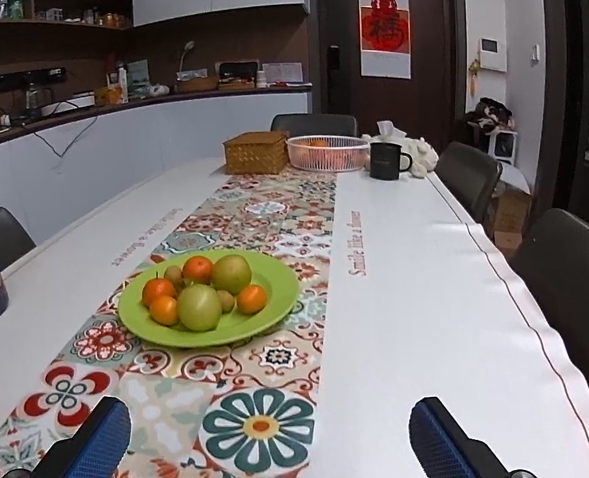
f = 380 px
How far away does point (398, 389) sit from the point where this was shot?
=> About 31.9 cm.
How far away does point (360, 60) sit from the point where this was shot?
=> About 232.3 cm.
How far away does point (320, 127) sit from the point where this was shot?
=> About 153.3 cm.
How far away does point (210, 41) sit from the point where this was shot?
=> About 219.0 cm.
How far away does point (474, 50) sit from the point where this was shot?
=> About 201.3 cm.
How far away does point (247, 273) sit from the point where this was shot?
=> About 45.1 cm.
